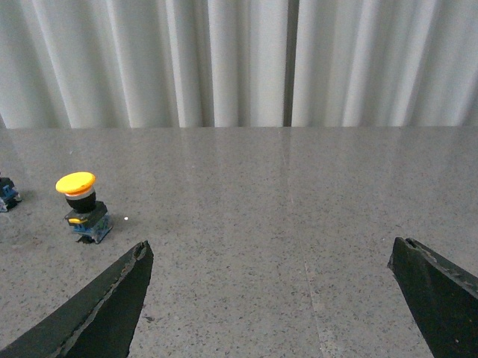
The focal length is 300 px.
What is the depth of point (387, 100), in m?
0.67
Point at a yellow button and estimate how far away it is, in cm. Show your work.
Location: (77, 183)
Endpoints: (56, 187), (94, 180)
Size in the image = √((94 − 56)² + (187 − 180)²) = 39 px
Real size ≈ 3.9 cm
Distance = focal length × real size ÷ size in the image = 300 × 3.9 ÷ 39 = 30.0 cm
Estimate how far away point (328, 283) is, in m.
0.29
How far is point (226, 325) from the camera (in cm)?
25.2
